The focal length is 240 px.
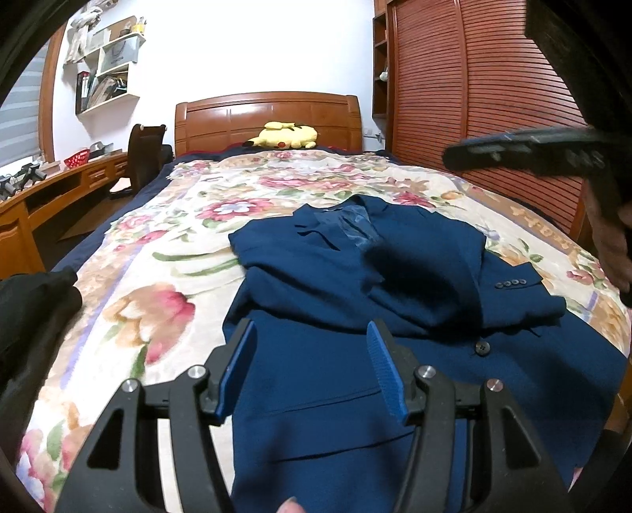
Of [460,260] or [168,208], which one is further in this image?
[168,208]

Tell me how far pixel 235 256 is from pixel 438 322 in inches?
12.76

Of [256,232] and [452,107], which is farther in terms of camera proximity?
[452,107]

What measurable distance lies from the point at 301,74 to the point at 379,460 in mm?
2180

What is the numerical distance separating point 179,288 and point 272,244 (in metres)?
0.155

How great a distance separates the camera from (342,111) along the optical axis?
1.702m

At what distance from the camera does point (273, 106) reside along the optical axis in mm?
1556

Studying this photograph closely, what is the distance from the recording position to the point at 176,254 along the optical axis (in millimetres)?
402

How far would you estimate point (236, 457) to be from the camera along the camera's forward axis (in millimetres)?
118

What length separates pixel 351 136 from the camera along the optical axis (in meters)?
1.789

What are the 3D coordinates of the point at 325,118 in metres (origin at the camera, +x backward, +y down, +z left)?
(-1.681, -1.134, -0.086)

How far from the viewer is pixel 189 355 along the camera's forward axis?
220 mm

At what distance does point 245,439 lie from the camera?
0.428 ft

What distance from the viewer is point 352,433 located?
138 mm

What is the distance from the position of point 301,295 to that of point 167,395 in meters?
0.212

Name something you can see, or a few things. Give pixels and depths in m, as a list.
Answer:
- floral bedspread (158, 284): 0.320 m
- wooden headboard (269, 115): 1.566 m
- navy blue suit jacket (395, 296): 0.247 m
- slatted wardrobe (474, 99): 0.772 m
- yellow plush toy (284, 136): 1.469 m

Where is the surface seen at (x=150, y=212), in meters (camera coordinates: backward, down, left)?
(-0.652, -0.164, 0.537)

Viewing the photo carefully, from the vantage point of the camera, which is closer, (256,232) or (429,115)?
(256,232)
